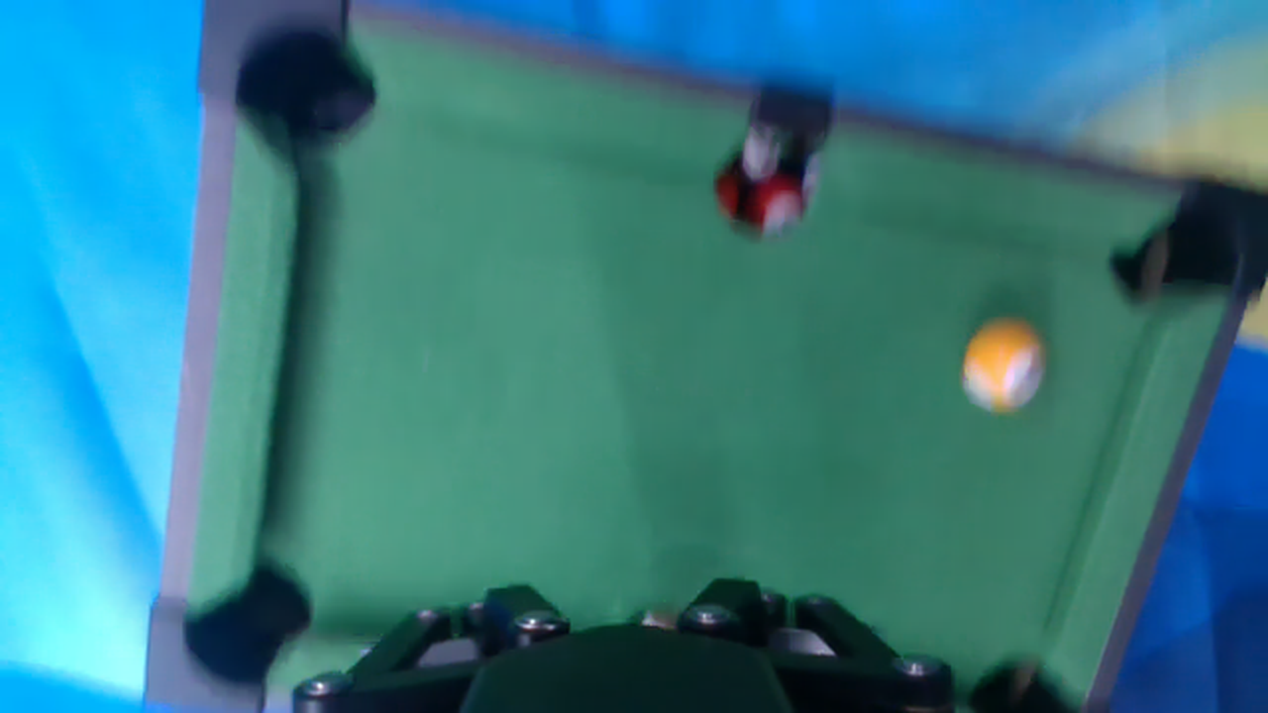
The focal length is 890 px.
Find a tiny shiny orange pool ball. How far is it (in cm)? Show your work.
Pixel: (1005, 347)
Edge pixels: (1003, 319), (1003, 410)
Size in the image = 410 − 319 = 91 px
Actual size ≈ 3.1 cm
Depth = focal length × actual size / size in the image = 890 × 3.1 / 91 = 30.3 cm
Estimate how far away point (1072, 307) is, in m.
0.321
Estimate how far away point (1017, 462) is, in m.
0.333
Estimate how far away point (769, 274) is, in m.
0.307
